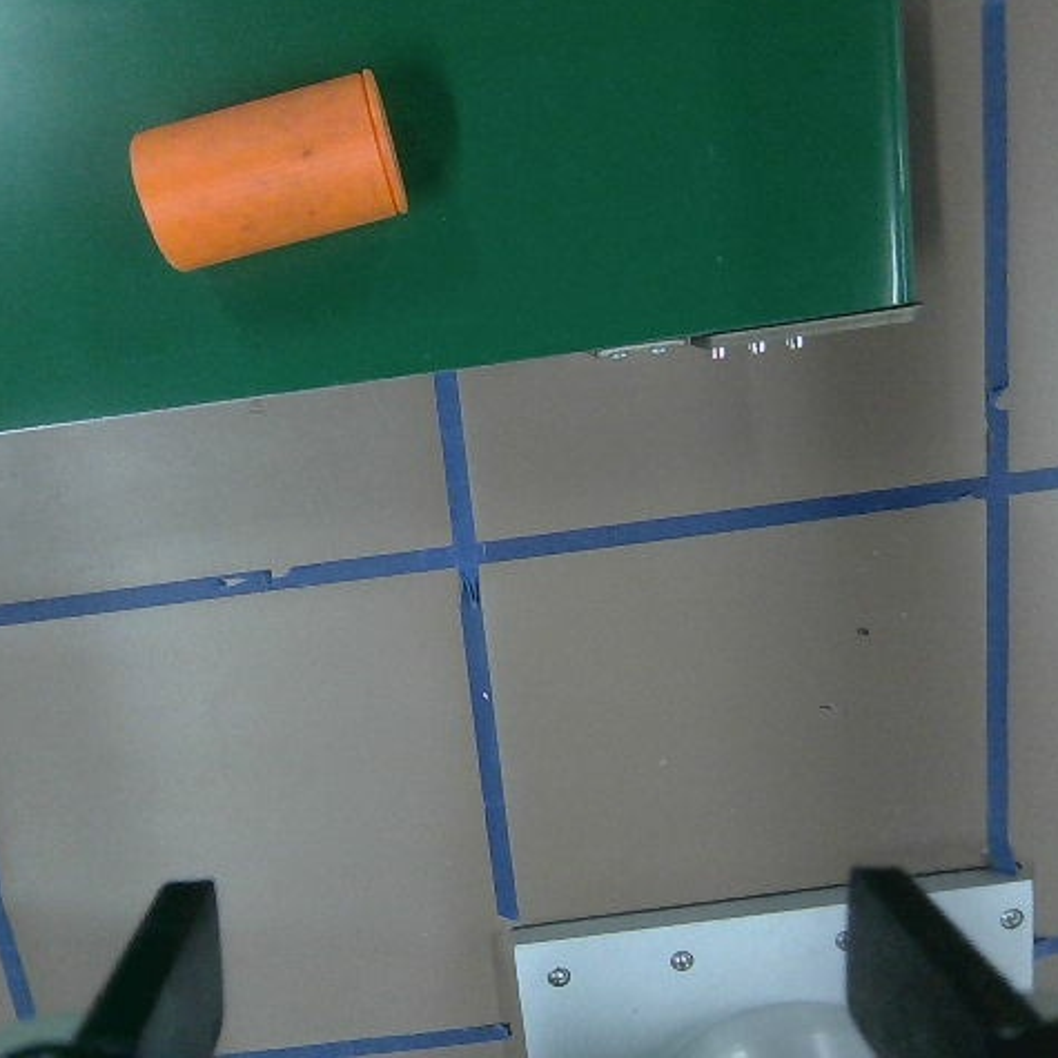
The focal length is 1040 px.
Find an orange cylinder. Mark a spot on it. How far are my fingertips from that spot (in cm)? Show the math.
Where the fingertips would meet: pixel (526, 896), depth ≈ 16.0 cm
Orange cylinder: pixel (283, 168), depth ≈ 33.1 cm
Ahead = object depth − fingertip depth = 33.1 − 16.0 = 17.1 cm
Right of the fingertips ≈ -6.5 cm
Down from the fingertips ≈ -17.1 cm
Straight-line distance = √(ahead² + right² + down²) = √(17.1² + (-6.5)² + (-17.1)²) = 25.0 cm
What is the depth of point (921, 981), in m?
0.121
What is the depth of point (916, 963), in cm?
12.3
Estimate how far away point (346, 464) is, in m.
0.453
